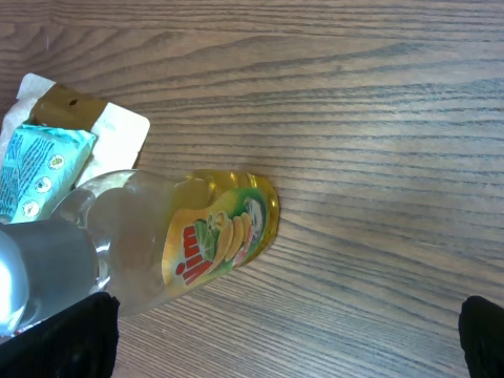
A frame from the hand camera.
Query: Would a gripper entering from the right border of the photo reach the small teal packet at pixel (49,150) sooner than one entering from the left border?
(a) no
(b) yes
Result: (a) no
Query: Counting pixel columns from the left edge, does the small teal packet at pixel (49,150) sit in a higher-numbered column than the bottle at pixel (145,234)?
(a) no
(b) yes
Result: (a) no
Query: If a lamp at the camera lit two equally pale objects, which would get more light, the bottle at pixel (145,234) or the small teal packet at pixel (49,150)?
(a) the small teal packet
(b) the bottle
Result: (b) the bottle
